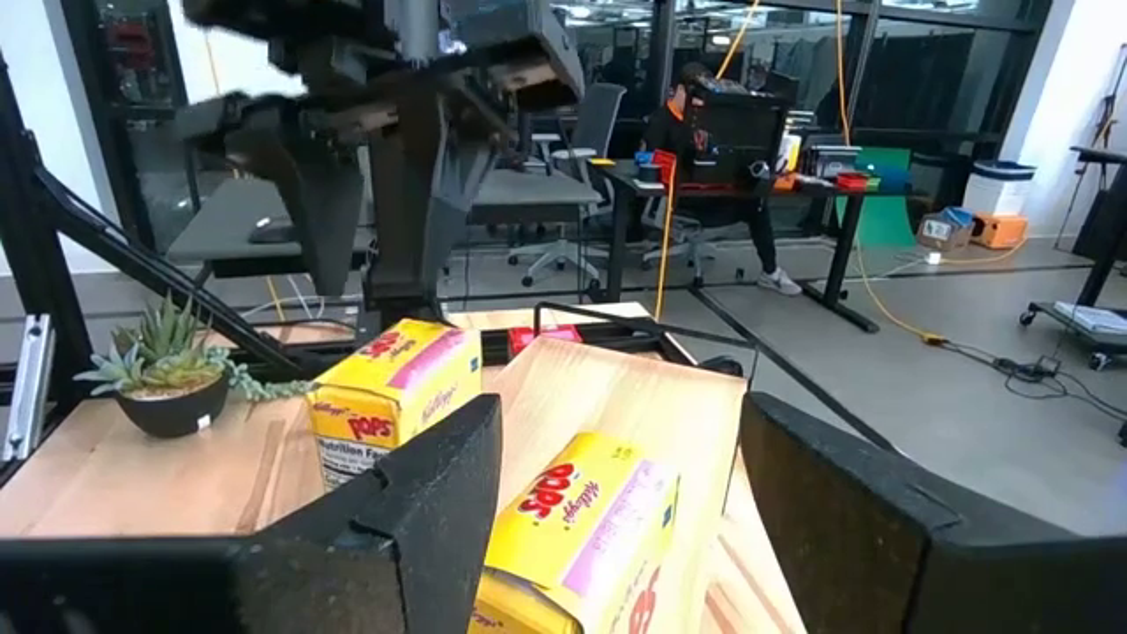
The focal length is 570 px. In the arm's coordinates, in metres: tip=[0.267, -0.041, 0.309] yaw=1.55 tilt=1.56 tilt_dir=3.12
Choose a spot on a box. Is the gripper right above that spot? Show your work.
Box: at (585, 529)
Where the gripper would land: (606, 620)
Error right in the picture ≈ -0.005 m
Error up in the picture ≈ 0.025 m
Picture right, in the arm's axes = (cos(yaw), sin(yaw)) = (cos(1.55), sin(1.55)) = (0.021, 1.000)
Picture up, in the arm's axes = (-sin(yaw), cos(yaw)) = (-1.000, 0.021)
Move = error right * picture right + error up * picture up = -0.005 * (0.021, 1.000) + 0.025 * (-1.000, 0.021) = (-0.025, -0.004) m
New position = tip + move = (0.267, -0.041) + (-0.025, -0.004) = (0.242, -0.045) m
Distance to move = sqrt((-0.025)^2 + (-0.004)^2) = 0.025 m
Lined up (within 0.02 m)? 0.025 >= 0.02, so no
